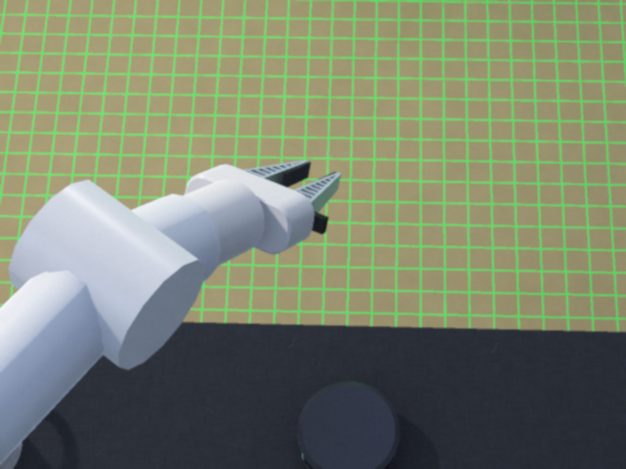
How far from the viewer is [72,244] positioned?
0.69 metres

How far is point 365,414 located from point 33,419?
17.78 inches

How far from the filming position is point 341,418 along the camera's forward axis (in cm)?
107.3

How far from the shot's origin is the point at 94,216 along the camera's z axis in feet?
2.29

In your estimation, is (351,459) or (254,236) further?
(351,459)

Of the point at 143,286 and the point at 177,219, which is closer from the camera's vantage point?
the point at 143,286

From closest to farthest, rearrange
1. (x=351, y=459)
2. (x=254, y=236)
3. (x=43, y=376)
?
(x=43, y=376)
(x=254, y=236)
(x=351, y=459)

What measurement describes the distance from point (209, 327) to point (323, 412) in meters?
0.14

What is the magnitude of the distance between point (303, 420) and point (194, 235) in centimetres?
37.0

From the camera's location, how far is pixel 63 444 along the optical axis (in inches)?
43.57

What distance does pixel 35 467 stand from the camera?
1.10m

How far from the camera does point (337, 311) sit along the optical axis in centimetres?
203.7

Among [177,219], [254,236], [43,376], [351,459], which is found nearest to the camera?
[43,376]

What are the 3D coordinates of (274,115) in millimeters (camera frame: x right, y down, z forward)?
(-65, -199, 2171)

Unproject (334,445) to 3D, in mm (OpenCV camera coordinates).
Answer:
(17, 173, 1065)

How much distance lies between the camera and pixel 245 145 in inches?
84.72

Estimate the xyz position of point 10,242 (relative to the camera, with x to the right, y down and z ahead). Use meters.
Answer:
(-0.489, 0.013, 2.096)

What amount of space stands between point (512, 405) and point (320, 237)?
1.00 metres

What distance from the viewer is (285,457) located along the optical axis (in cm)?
109.7

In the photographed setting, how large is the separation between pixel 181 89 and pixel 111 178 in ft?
0.65

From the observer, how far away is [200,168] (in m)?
2.14
